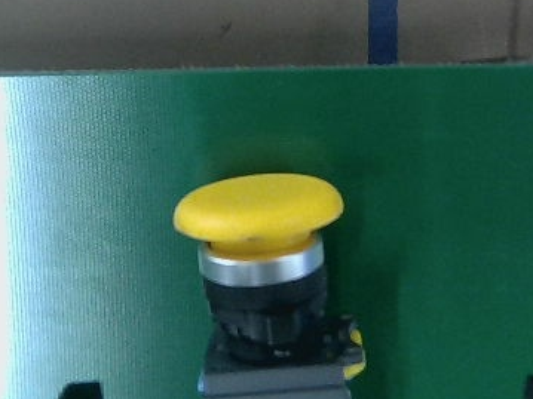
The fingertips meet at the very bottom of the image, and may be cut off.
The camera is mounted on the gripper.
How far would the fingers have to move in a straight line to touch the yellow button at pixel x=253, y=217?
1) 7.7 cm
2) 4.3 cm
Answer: 2) 4.3 cm
